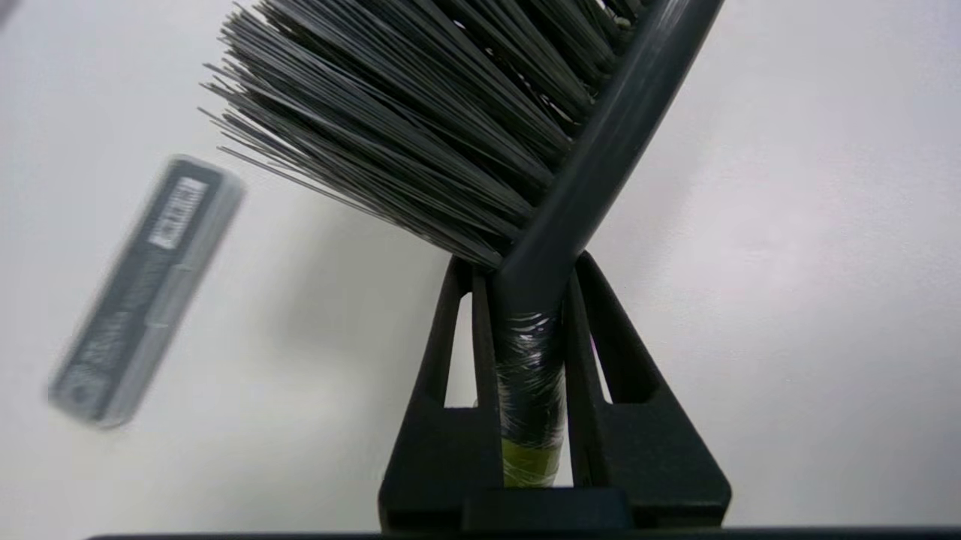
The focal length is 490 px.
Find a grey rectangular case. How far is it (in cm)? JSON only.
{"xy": [143, 285], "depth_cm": 22.6}
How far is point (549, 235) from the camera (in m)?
0.110
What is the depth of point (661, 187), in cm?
21.9
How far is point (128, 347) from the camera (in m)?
0.220
